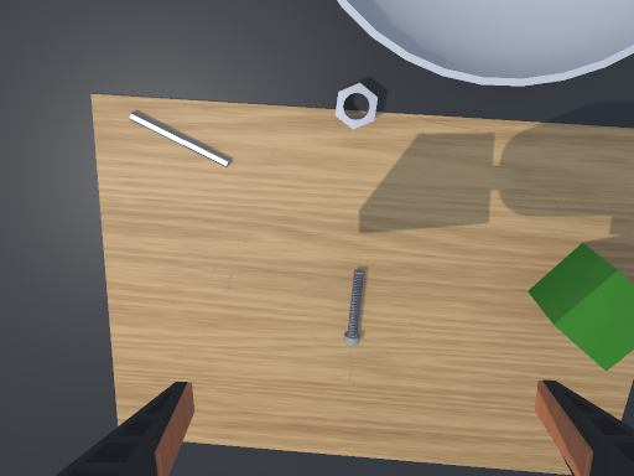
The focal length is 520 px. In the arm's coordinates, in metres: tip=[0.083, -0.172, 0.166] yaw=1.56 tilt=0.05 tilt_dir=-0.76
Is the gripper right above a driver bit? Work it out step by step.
Driver bit: at (180, 139)
Where the gripper would land: (356, 255)
Gap right in the picture ≈ -0.092 m
Gap up in the picture ≈ 0.065 m
Picture right, in the arm's axes = (cos(yaw), sin(yaw)) = (cos(1.56), sin(1.56)) = (0.011, 1.000)
Picture up, in the arm's axes = (-sin(yaw), cos(yaw)) = (-1.000, 0.011)
Move = gap right × picture right + gap up × picture up = -0.092 × (0.011, 1.000) + 0.065 × (-1.000, 0.011) = (-0.066, -0.091) m
Goal = tip + move = (0.083, -0.172) + (-0.066, -0.091) = (0.017, -0.263) m
Length of the move = √((-0.066)² + (-0.091)²) = 0.112 m
Lined up (within 0.02 m)? 0.112 ≥ 0.02, so no
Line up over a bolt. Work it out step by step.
Bolt: at (354, 310)
Where the gripper would land: (356, 255)
Gap right in the picture ≈ -0.002 m
Gap up in the picture ≈ -0.030 m
Picture right, in the arm's axes = (cos(yaw), sin(yaw)) = (cos(1.56), sin(1.56)) = (0.011, 1.000)
Picture up, in the arm's axes = (-sin(yaw), cos(yaw)) = (-1.000, 0.011)
Move = gap right × picture right + gap up × picture up = -0.002 × (0.011, 1.000) + (-0.030) × (-1.000, 0.011) = (0.030, -0.002) m
Goal = tip + move = (0.083, -0.172) + (0.030, -0.002) = (0.113, -0.174) m
Length of the move = √(0.030² + (-0.002)²) = 0.030 m
Lined up already (within 0.02 m)? 0.030 ≥ 0.02, so no
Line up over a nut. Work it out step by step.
Nut: at (360, 119)
Where the gripper would land: (356, 255)
Gap right in the picture ≈ 0.001 m
Gap up in the picture ≈ 0.074 m
Picture right, in the arm's axes = (cos(yaw), sin(yaw)) = (cos(1.56), sin(1.56)) = (0.011, 1.000)
Picture up, in the arm's axes = (-sin(yaw), cos(yaw)) = (-1.000, 0.011)
Move = gap right × picture right + gap up × picture up = 0.001 × (0.011, 1.000) + 0.074 × (-1.000, 0.011) = (-0.074, 0.002) m
Goal = tip + move = (0.083, -0.172) + (-0.074, 0.002) = (0.009, -0.170) m
Length of the move = √((-0.074)² + 0.002²) = 0.074 m
Lined up already (within 0.02 m)? 0.074 ≥ 0.02, so no
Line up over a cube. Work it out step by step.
Cube: at (590, 305)
Where the gripper would land: (356, 255)
Gap right in the picture ≈ 0.110 m
Gap up in the picture ≈ -0.011 m
Picture right, in the arm's axes = (cos(yaw), sin(yaw)) = (cos(1.56), sin(1.56)) = (0.011, 1.000)
Picture up, in the arm's axes = (-sin(yaw), cos(yaw)) = (-1.000, 0.011)
Move = gap right × picture right + gap up × picture up = 0.110 × (0.011, 1.000) + (-0.011) × (-1.000, 0.011) = (0.012, 0.110) m
Goal = tip + move = (0.083, -0.172) + (0.012, 0.110) = (0.095, -0.062) m
Length of the move = √(0.012² + 0.110²) = 0.111 m
Lined up already (within 0.02 m)? 0.111 ≥ 0.02, so no
